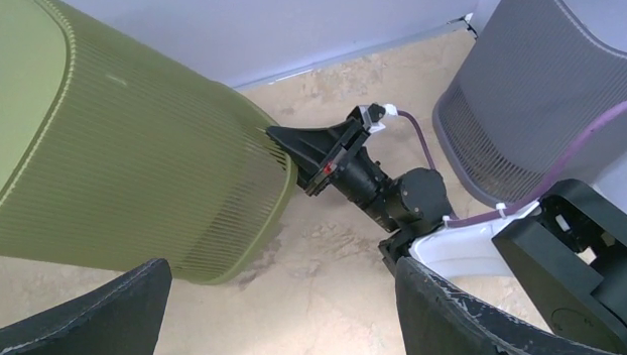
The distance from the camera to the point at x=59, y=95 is 287 millimetres.
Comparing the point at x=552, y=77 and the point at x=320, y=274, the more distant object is the point at x=320, y=274.
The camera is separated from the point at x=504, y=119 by 579 millimetres.
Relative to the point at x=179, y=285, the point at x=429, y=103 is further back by 179 millimetres.
